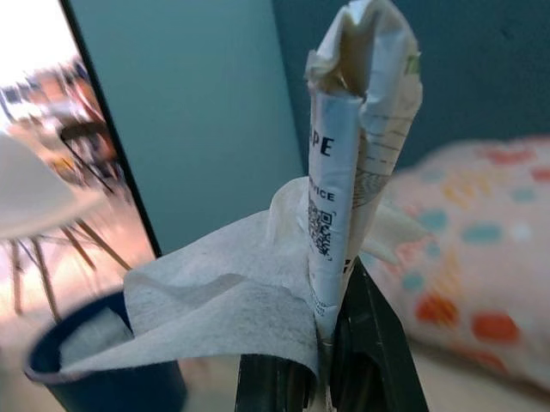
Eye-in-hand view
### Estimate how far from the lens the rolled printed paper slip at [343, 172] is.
approx. 5.8 centimeters

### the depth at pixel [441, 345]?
approx. 30.2 centimeters

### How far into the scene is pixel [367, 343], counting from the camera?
approx. 6.5 centimeters

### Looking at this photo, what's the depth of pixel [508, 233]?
approx. 23.4 centimeters

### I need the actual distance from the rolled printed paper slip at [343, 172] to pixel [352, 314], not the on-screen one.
approx. 3.0 centimeters

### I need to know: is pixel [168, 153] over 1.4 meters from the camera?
no

